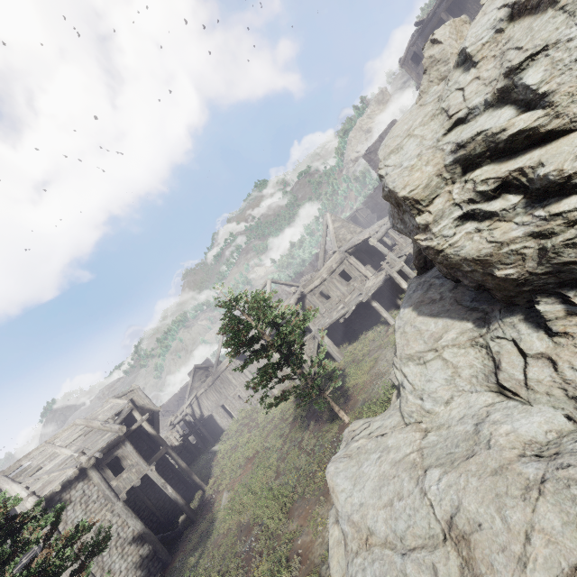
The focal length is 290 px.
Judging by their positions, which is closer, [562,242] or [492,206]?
[562,242]

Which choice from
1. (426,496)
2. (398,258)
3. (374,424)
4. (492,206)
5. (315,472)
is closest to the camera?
(492,206)

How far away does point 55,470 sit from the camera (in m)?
16.4

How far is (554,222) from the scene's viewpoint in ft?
12.1

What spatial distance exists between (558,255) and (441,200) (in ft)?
5.97

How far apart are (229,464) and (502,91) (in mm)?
24174

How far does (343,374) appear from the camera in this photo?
57.8ft

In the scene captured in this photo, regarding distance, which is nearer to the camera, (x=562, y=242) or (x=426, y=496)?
(x=562, y=242)

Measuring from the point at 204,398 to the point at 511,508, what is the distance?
35541 mm

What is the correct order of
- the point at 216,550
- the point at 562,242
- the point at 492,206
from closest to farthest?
the point at 562,242, the point at 492,206, the point at 216,550

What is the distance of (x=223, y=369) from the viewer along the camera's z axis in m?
31.2

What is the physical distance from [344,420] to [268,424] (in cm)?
1183

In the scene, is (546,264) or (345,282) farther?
(345,282)

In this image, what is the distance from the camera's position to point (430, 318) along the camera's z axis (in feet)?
22.6

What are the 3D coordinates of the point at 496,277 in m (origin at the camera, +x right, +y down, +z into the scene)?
(3.35, -0.18, 4.65)

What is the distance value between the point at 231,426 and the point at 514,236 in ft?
109

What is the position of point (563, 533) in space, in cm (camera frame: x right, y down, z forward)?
(296, 263, 311)

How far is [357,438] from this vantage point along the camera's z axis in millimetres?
7836

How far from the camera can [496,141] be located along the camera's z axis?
3.97m

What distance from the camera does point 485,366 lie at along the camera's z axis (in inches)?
218

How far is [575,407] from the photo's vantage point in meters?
4.03

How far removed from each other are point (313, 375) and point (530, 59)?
2113 cm

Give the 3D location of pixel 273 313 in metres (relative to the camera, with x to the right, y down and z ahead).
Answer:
(-0.63, 1.05, 12.19)
